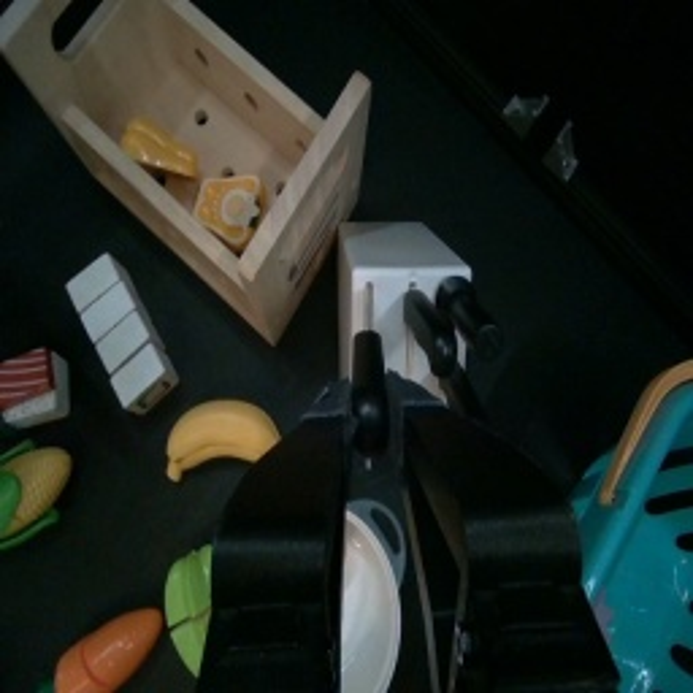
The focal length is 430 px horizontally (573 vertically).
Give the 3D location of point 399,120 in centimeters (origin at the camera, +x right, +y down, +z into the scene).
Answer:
(5.0, -16.8, 42.4)

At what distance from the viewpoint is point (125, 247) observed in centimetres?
39.0

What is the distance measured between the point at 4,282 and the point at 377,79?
0.378m

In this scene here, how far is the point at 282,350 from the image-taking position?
0.378 meters

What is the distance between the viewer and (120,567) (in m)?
0.338

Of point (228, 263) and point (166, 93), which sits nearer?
point (228, 263)

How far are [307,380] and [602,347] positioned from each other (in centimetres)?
27.2

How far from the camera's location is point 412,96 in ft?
1.411

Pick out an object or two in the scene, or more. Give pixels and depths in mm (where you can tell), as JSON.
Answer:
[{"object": "white knife block", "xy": [401, 277]}, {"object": "wooden crate", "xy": [293, 196], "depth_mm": 260}]

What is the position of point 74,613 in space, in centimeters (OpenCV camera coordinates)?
(-21.6, 15.8, 33.1)

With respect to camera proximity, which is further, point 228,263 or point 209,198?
point 209,198

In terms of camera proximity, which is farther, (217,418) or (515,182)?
(515,182)

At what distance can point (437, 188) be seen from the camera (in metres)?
0.412

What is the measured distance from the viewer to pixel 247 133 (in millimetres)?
395

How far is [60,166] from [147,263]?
116 mm

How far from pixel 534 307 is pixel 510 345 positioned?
38mm

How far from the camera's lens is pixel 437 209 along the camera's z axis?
40.7 cm

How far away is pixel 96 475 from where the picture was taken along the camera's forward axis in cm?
35.1
